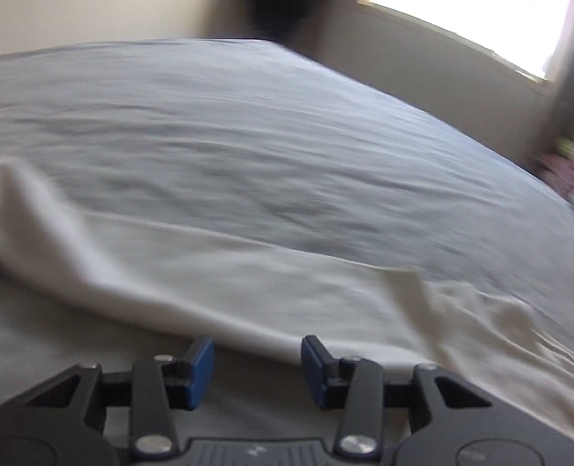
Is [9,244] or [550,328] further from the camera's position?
[550,328]

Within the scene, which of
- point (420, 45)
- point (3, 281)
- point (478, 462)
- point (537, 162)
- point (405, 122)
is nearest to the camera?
point (478, 462)

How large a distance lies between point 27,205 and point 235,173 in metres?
0.207

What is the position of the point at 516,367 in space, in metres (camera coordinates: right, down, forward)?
(0.203, 0.111, 0.238)

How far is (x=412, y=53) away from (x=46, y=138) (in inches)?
93.65

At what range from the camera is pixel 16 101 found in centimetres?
37.2

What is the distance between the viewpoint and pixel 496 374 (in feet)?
0.740

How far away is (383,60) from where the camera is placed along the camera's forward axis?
217.3 cm

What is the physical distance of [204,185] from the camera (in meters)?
0.313

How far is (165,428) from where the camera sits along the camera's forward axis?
0.195 feet

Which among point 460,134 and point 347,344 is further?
point 460,134

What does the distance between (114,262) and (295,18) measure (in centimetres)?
231.9

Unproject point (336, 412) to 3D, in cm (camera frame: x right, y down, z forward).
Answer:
(2.8, 9.5, 16.7)

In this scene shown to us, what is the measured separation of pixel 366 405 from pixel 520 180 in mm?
1113

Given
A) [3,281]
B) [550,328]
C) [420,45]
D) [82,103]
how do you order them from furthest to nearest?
[420,45] > [82,103] > [550,328] > [3,281]

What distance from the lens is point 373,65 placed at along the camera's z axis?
2222 mm

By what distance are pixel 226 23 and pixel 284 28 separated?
0.394 metres

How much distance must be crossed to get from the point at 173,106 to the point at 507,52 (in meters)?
2.462

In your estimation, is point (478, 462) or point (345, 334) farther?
point (345, 334)

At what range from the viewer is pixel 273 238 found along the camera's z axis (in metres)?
0.278

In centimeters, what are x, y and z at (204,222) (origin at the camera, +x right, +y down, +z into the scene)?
(-6.4, -0.9, 26.9)

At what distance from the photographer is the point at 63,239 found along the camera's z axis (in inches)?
6.87

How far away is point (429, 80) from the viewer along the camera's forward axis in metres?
2.075
